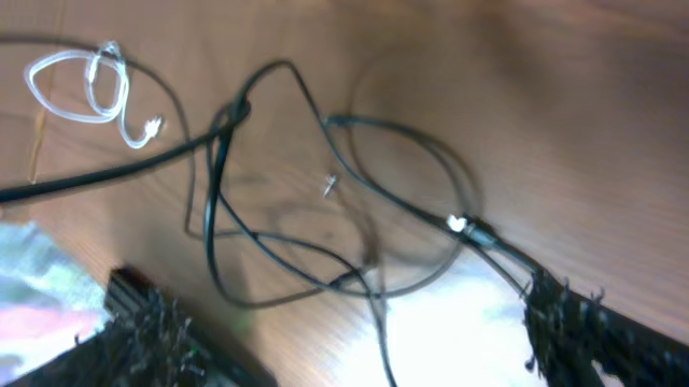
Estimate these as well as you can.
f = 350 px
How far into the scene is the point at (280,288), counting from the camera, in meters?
Approx. 0.357 meters
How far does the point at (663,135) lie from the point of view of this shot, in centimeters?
Approx. 20.8 centimeters
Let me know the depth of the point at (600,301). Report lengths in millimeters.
Approx. 222 millimeters
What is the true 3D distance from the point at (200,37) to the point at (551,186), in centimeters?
Approx. 41.2 centimeters
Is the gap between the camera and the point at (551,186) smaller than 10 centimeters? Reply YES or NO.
NO
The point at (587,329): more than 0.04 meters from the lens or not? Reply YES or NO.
YES
